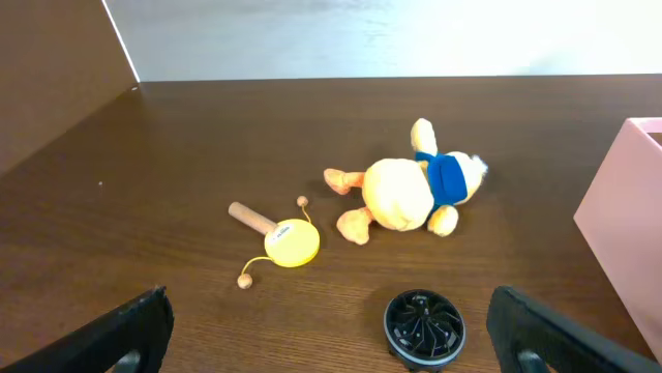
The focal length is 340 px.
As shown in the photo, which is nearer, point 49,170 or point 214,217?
point 214,217

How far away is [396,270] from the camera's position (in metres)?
0.283

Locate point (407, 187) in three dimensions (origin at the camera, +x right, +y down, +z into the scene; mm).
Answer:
(63, 0, 285)

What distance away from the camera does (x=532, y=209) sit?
32.2 centimetres

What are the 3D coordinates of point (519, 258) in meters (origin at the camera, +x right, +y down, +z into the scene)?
(0.157, 0.060, 0.281)

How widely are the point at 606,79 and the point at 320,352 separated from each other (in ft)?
1.946

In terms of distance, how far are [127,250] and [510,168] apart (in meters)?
0.412

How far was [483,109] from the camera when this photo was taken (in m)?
0.480

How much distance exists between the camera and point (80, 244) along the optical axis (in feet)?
1.122

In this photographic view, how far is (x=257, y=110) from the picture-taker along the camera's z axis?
0.544 m

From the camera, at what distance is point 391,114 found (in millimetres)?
491

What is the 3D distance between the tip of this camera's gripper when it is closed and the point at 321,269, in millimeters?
199

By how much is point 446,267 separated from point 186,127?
1.411 feet

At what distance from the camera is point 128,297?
286 millimetres

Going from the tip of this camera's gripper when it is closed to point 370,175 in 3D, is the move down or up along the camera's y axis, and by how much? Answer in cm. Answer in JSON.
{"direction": "up", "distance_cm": 4.4}

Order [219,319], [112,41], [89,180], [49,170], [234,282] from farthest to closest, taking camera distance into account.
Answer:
[112,41] → [49,170] → [89,180] → [234,282] → [219,319]

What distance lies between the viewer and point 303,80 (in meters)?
0.624

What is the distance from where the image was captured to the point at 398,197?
0.281 metres

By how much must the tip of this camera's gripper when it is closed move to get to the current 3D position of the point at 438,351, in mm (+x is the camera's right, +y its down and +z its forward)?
(66, 68, 112)

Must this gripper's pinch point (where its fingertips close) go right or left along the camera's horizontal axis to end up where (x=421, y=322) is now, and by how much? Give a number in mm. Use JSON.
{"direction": "right", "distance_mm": 59}

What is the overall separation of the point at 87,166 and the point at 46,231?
0.415 ft

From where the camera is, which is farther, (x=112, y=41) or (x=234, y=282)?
(x=112, y=41)

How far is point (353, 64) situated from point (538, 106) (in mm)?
303

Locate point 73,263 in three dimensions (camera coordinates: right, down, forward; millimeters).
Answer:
(-250, 73, 321)

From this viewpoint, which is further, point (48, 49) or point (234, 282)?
point (48, 49)

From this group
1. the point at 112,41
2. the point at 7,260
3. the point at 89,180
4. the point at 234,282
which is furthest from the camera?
the point at 112,41

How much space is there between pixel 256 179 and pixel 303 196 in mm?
75
